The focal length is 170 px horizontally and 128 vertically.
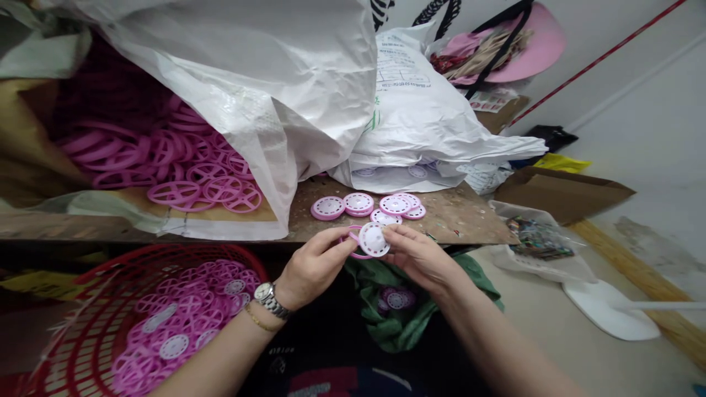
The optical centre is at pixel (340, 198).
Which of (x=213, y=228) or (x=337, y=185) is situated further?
(x=337, y=185)

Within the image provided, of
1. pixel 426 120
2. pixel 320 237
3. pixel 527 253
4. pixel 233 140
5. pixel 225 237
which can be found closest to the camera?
pixel 233 140

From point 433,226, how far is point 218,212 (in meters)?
0.410

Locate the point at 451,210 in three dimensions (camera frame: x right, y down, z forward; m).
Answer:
(0.255, 0.038, 0.400)

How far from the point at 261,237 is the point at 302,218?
0.082 metres

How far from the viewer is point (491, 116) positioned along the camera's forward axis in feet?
2.756

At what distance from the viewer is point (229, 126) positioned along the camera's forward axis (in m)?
0.138

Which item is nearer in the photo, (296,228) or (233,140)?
(233,140)

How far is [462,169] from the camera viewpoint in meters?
1.003

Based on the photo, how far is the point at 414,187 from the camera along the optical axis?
42.5 cm

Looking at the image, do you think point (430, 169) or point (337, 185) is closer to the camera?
point (337, 185)

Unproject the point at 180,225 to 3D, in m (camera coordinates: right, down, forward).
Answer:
(-0.244, 0.056, 0.266)

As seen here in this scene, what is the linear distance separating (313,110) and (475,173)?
3.776 ft

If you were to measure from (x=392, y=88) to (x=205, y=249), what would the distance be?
0.928m

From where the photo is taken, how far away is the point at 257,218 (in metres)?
0.325

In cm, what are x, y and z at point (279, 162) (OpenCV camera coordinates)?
(-6.9, -5.2, 19.8)

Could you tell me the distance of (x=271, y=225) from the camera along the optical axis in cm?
32.3

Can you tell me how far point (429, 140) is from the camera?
1.195 feet

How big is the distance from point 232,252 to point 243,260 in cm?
6.2

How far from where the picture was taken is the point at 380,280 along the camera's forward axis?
1.586 feet

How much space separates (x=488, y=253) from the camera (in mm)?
1199

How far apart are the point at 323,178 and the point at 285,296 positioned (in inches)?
13.04

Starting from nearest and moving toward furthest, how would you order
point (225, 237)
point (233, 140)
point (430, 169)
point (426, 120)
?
point (233, 140), point (225, 237), point (426, 120), point (430, 169)
